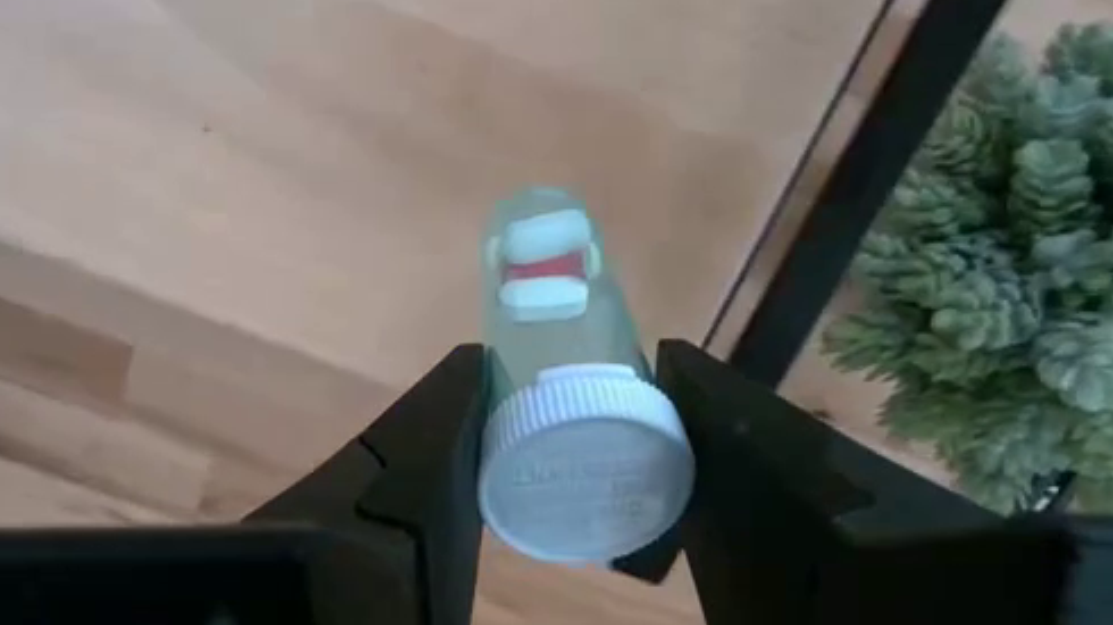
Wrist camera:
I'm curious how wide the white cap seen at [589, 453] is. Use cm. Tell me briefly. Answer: Approximately 2.4 centimetres.
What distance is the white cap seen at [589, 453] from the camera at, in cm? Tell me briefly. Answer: It's 8.2 centimetres away.
